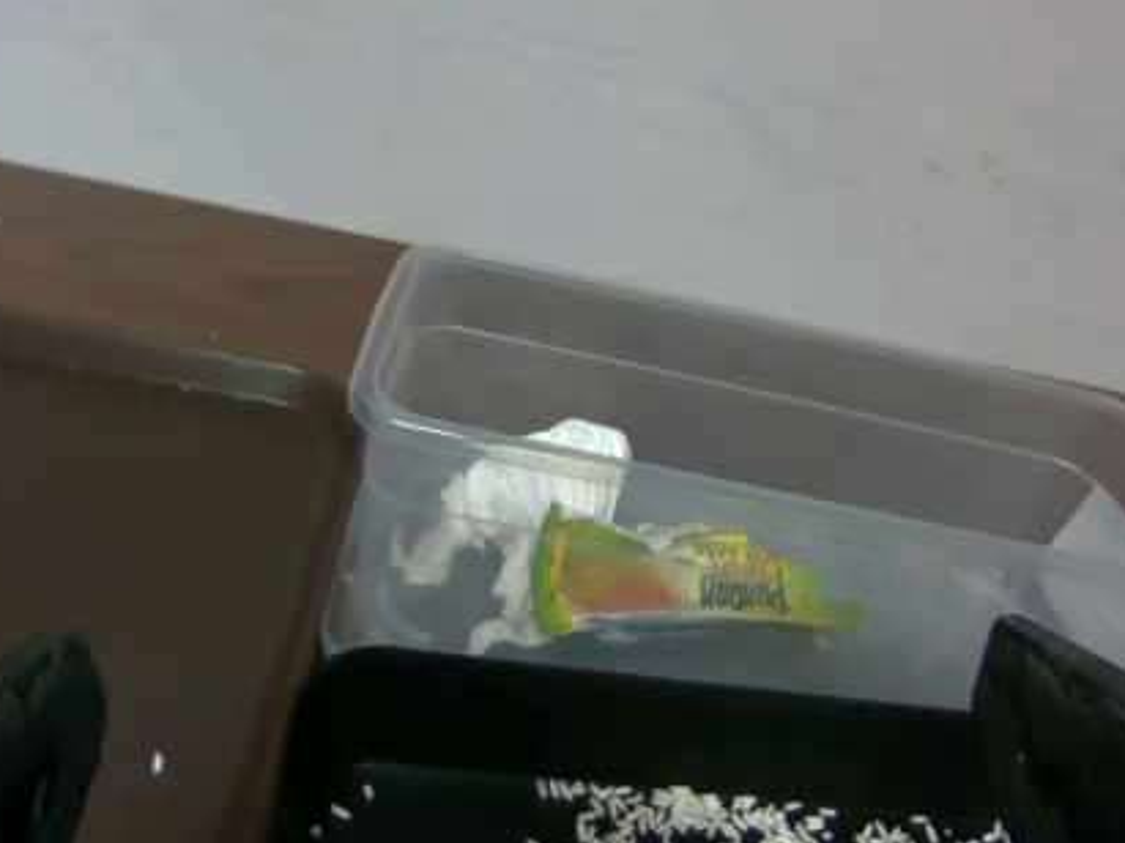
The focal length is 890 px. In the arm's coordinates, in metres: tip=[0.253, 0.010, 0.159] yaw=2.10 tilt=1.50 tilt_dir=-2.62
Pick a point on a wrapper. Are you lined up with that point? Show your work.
Wrapper: pixel (693, 581)
Going straight down, the gripper lands: below the picture
Error right in the picture ~ 0.073 m
Error up in the picture ~ 0.147 m
Picture right, in the arm's axes = (cos(yaw), sin(yaw)) = (cos(2.10), sin(2.10)) = (-0.505, 0.863)
Picture up, in the arm's axes = (-sin(yaw), cos(yaw)) = (-0.863, -0.505)
Move = error right * picture right + error up * picture up = 0.073 * (-0.505, 0.863) + 0.147 * (-0.863, -0.505) = (-0.164, -0.011) m
New position = tip + move = (0.253, 0.010) + (-0.164, -0.011) = (0.089, -0.001) m
Distance to move = sqrt((-0.164)**2 + (-0.011)**2) = 0.164 m
Lined up (within 0.02 m)? 0.164 >= 0.02, so no
